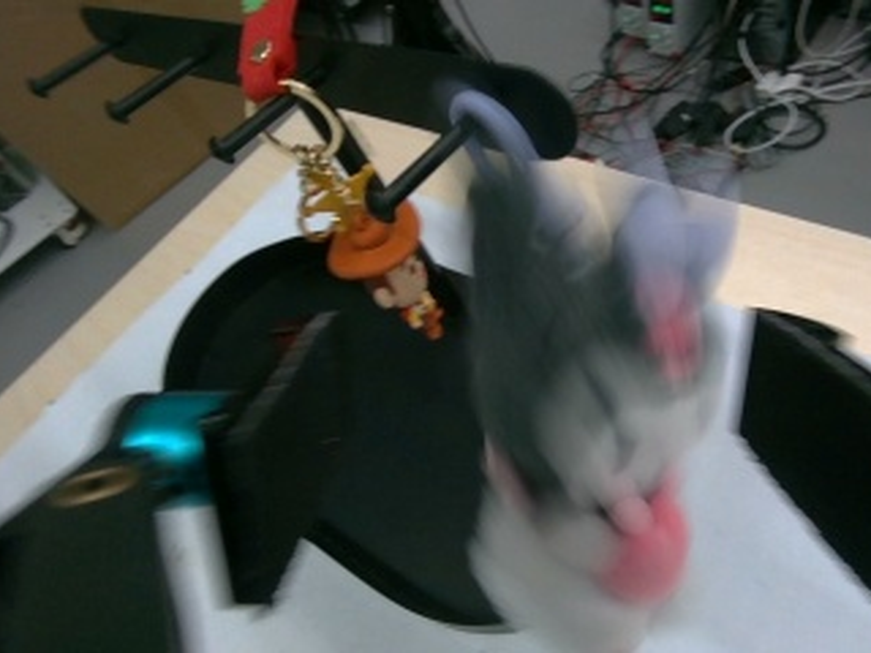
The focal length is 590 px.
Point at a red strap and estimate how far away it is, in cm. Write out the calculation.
Position in the image: (268, 58)
Endpoints: (241, 50), (296, 52)
Size in the image = sqrt((296 - 241)^2 + (52 - 50)^2) = 55 px
Actual size: about 1.7 cm
Depth = focal length * actual size / size in the image = 590 * 1.7 / 55 = 18.2 cm
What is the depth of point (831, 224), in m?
1.059
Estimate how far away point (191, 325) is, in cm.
37.3
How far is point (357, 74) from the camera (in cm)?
17.1
